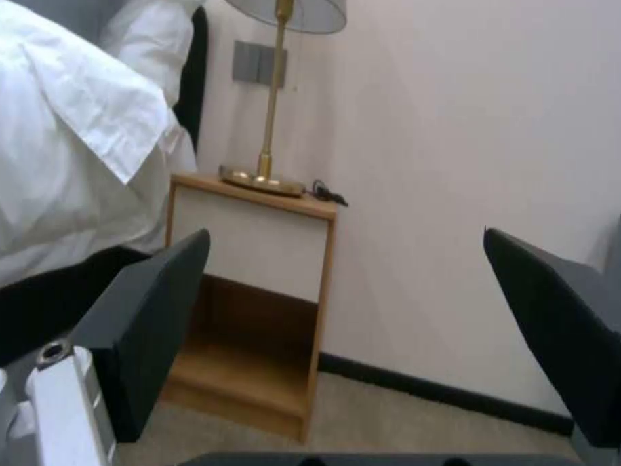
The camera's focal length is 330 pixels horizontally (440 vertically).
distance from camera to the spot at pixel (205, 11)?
Around 41.0 inches

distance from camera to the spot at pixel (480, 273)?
Around 41.0 inches

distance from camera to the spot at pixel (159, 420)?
Around 31.1 inches

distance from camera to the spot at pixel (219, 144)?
Around 43.3 inches

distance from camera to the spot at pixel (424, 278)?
Around 41.9 inches

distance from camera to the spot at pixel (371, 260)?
Around 42.6 inches

